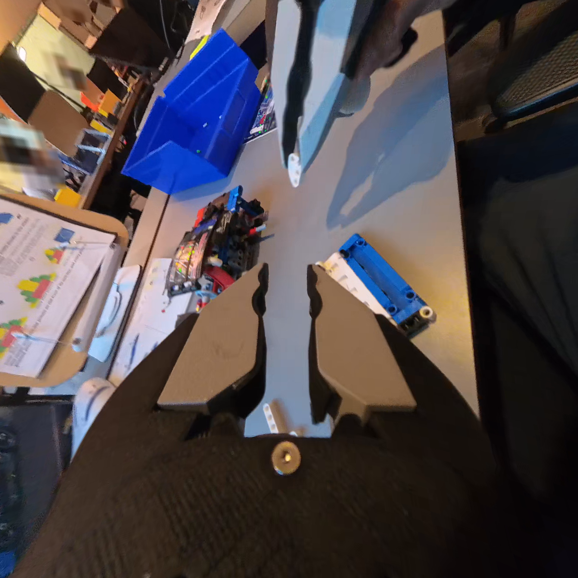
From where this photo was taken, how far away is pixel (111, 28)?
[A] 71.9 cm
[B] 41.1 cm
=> A
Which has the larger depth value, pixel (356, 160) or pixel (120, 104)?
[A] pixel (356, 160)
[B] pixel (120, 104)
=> B
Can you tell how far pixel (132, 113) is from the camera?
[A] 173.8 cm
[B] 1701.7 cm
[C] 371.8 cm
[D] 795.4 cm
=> A
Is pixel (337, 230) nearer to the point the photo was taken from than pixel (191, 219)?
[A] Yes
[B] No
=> A
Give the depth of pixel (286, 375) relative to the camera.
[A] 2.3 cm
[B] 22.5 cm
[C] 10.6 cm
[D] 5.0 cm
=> B
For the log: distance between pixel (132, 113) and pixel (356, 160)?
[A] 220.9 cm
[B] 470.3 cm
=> A
